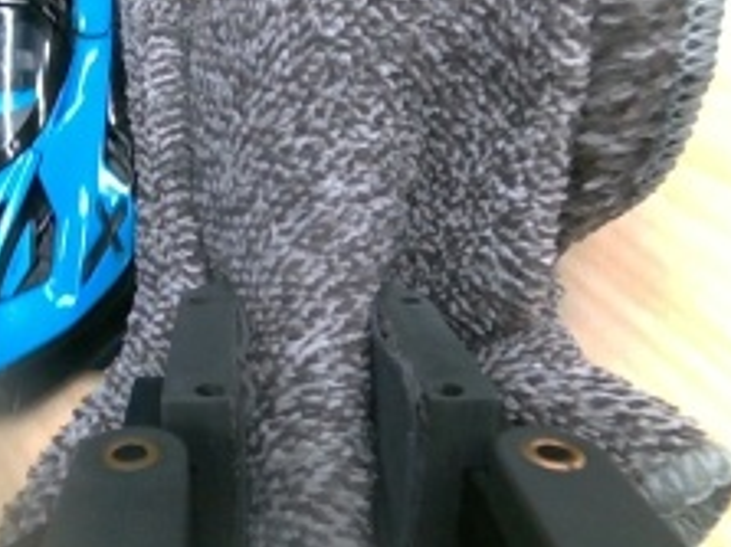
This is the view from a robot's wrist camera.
Tell me the distance from the viewpoint to pixel (175, 194). Answer: Approximately 9.4cm
For pixel (254, 496) and pixel (139, 257), whose distance to the camera is larger? Answer: Pixel (139, 257)
how far apart pixel (175, 194) and pixel (506, 73) Answer: Approximately 4.4cm
How far is pixel (296, 139) from where the picture was taken? Answer: Approximately 8.3cm
Distance, pixel (296, 139) to pixel (198, 404)? Answer: Approximately 3.4cm
If I'm looking through this camera, how far away is pixel (506, 73)? Answer: Approximately 8.7cm
